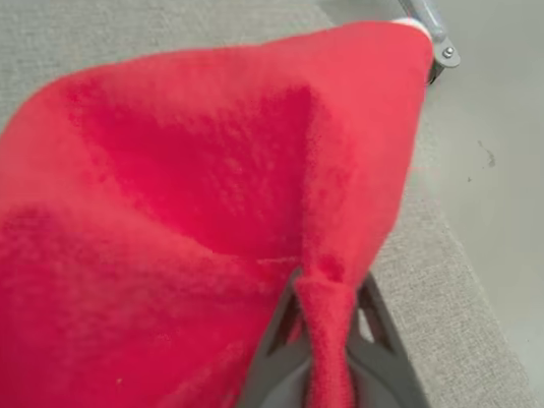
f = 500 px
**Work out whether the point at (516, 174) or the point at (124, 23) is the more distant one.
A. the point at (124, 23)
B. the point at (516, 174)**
B.

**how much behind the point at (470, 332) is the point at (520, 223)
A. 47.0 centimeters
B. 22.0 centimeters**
A.

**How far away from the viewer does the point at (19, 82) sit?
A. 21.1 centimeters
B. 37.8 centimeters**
A.

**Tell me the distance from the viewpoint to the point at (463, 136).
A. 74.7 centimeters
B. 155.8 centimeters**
A.

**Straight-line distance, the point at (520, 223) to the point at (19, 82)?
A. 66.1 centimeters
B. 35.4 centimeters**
A.

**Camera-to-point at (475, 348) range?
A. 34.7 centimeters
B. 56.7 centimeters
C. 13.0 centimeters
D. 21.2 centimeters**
D.

